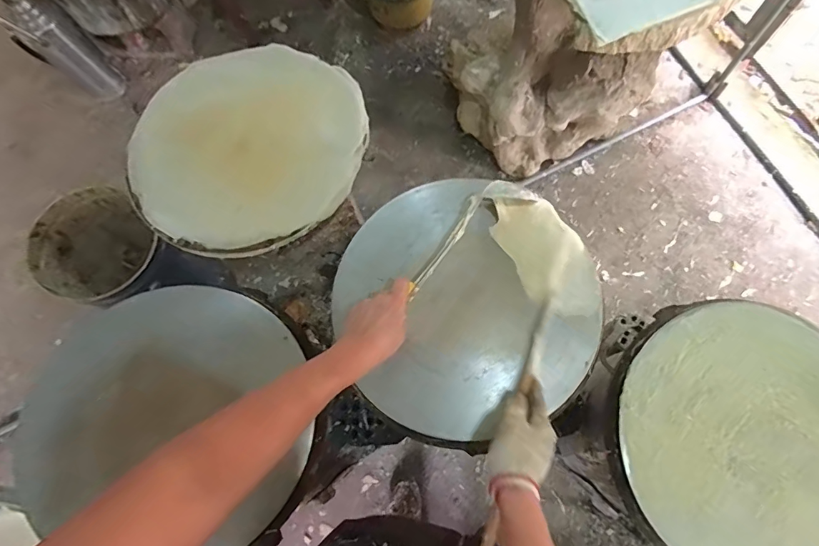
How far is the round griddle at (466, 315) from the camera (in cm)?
63.7
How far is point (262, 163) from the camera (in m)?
0.69
